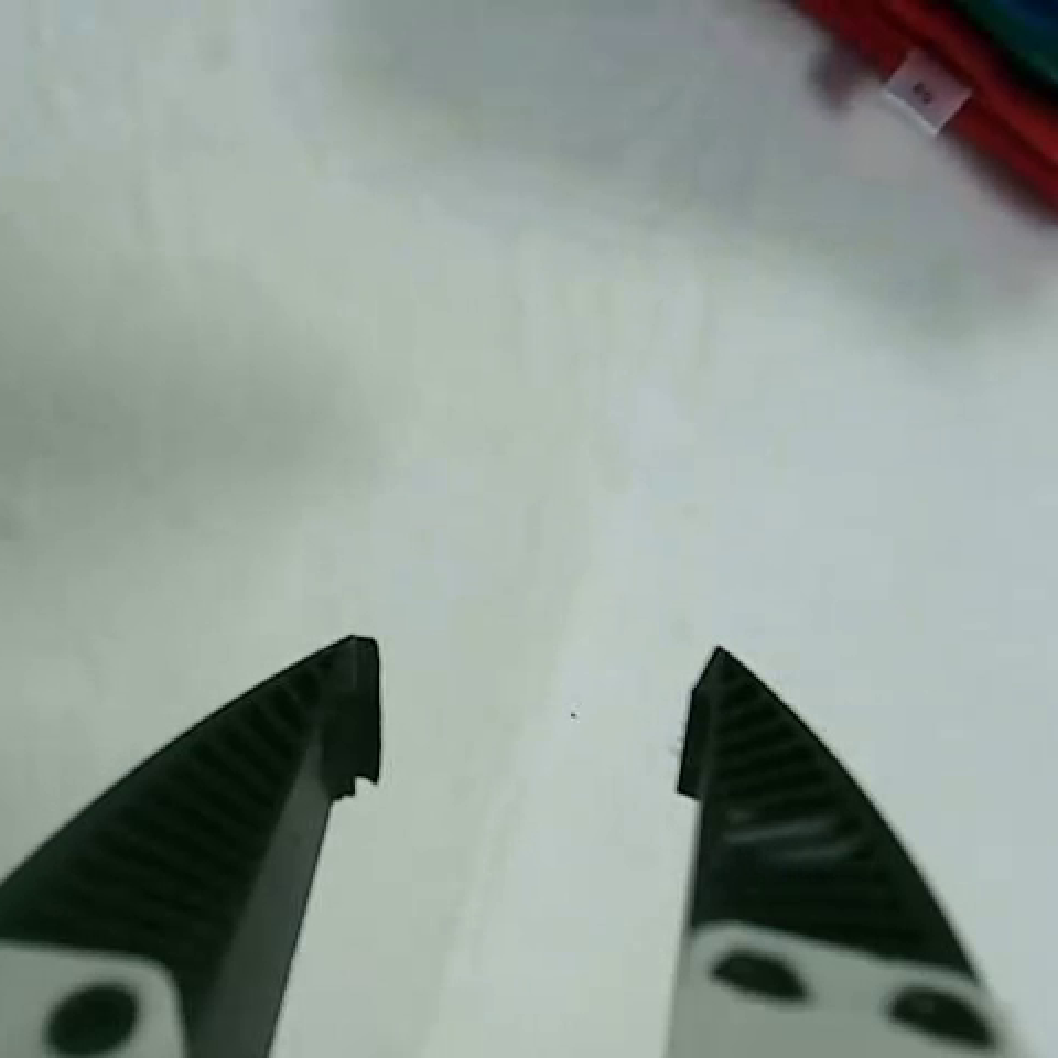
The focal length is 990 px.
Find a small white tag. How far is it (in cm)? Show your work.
Location: (924, 93)
Opposite edges: (895, 69), (953, 116)
Size in pixels = √((953 - 895)² + (116 - 69)²) = 75 px
Actual size ≈ 1.5 cm
Depth = focal length × actual size / size in pixels = 990 × 1.5 / 75 = 19.8 cm
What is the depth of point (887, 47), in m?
0.20
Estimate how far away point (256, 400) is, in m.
0.18
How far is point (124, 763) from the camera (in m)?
0.18
